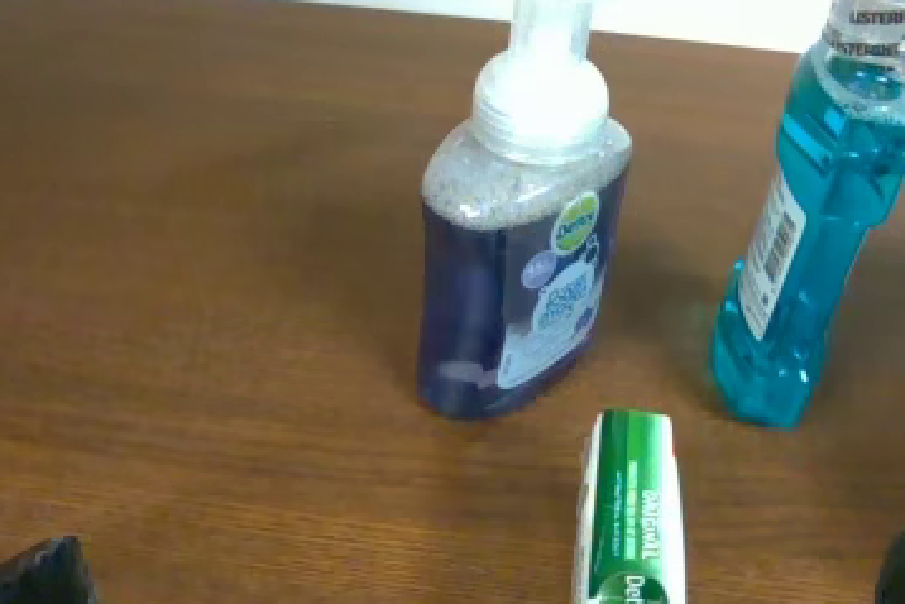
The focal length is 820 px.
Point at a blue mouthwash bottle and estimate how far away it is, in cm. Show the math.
Position in the image: (830, 188)
Opposite edges: (777, 155), (897, 194)
Apparent size = sqrt((897 - 777)^2 + (194 - 155)^2) = 126 px
True size ≈ 3.8 cm
Distance from the camera = focal length * true size / apparent size = 820 * 3.8 / 126 = 24.7 cm
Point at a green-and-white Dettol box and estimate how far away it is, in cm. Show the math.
Position in the image: (628, 572)
Opposite edges: (572, 574), (686, 574)
Apparent size = 686 - 572 = 114 px
True size ≈ 2.8 cm
Distance from the camera = focal length * true size / apparent size = 820 * 2.8 / 114 = 20.1 cm
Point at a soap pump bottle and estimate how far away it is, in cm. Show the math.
Position in the image: (527, 238)
Opposite edges: (436, 149), (625, 187)
Apparent size = sqrt((625 - 436)^2 + (187 - 149)^2) = 193 px
True size ≈ 6.4 cm
Distance from the camera = focal length * true size / apparent size = 820 * 6.4 / 193 = 27.2 cm
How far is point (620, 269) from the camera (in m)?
0.387
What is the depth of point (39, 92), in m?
0.483
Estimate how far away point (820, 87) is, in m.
0.248
